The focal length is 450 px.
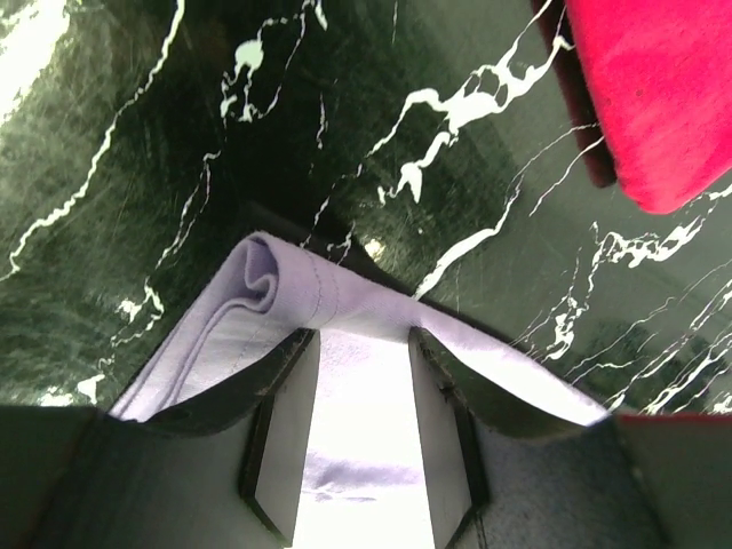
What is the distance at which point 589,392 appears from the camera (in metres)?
0.259

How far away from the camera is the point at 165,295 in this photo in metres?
0.125

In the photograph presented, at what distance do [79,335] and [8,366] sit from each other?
1.9 centimetres

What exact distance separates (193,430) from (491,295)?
0.140 meters

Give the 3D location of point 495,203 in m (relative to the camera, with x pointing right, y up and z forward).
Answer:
(0.044, 0.026, 0.154)

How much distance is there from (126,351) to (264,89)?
0.276 feet

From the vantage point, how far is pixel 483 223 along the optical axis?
0.157 meters

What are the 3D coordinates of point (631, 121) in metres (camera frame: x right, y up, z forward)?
(0.084, 0.050, 0.141)

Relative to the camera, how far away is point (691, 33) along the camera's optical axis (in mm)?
128

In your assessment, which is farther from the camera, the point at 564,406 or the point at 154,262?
the point at 564,406

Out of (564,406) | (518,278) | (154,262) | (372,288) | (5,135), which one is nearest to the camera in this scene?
(5,135)

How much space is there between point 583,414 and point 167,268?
240 millimetres

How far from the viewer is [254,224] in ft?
0.408

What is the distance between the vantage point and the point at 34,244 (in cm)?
10.5

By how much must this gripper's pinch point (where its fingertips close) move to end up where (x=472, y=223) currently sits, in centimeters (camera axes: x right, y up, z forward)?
(3.8, 3.8, 0.6)

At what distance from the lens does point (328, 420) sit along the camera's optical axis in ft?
0.596

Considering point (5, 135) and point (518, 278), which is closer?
point (5, 135)

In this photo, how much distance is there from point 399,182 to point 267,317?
2.24 inches

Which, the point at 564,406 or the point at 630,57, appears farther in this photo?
the point at 564,406

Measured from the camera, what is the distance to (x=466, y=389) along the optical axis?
0.090 metres

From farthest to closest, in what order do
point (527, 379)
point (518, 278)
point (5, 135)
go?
point (527, 379), point (518, 278), point (5, 135)

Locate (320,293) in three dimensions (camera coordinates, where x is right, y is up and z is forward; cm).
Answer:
(-1.4, -0.4, 13.5)

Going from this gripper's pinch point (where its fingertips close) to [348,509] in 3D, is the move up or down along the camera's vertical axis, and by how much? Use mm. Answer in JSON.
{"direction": "down", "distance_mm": 94}

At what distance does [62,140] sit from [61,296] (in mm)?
41

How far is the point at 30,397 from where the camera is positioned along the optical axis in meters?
0.125

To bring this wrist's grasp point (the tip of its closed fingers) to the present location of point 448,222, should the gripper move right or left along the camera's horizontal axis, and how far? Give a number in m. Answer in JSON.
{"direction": "right", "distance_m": 0.029}

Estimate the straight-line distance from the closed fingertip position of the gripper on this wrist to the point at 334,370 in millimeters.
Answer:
24
